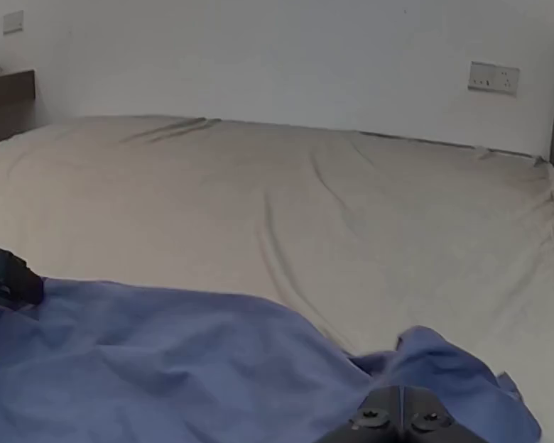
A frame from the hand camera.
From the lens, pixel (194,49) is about 1.43 meters away.
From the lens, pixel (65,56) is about 1.60 meters away.
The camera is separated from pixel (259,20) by 1.33 meters.
